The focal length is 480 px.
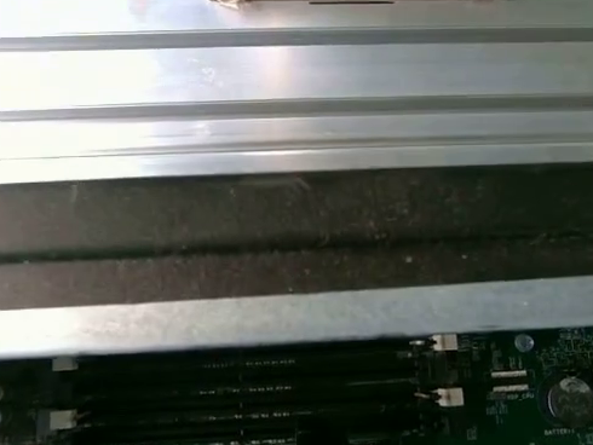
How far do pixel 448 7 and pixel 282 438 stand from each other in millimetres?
228

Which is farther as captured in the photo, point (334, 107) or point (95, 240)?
point (334, 107)

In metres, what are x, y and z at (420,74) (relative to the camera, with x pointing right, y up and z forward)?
(0.063, 0.076, 0.249)

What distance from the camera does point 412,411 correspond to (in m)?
0.187

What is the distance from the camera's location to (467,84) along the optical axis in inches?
9.80

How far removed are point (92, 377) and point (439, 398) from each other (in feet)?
0.442

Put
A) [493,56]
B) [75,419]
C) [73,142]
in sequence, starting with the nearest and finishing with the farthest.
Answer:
1. [75,419]
2. [73,142]
3. [493,56]

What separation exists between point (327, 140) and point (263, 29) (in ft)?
0.222

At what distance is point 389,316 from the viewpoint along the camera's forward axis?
0.169ft

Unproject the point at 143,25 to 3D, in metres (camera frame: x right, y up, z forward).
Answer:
(-0.078, 0.100, 0.248)

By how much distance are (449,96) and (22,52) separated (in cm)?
21.7

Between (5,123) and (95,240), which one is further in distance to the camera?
(5,123)

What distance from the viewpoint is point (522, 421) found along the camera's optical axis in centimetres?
19.2

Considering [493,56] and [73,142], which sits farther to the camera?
[493,56]

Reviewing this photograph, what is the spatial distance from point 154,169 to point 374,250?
19.7 centimetres

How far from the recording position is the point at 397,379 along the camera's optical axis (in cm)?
19.0

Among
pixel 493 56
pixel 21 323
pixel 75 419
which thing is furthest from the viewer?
pixel 493 56

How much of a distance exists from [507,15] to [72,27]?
0.227m

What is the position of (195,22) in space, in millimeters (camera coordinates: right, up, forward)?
(-52, 102, 249)

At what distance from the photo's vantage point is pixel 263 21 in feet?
0.822

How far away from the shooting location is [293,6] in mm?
253

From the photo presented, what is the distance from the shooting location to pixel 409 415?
0.614 ft

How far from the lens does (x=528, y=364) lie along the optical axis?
198mm
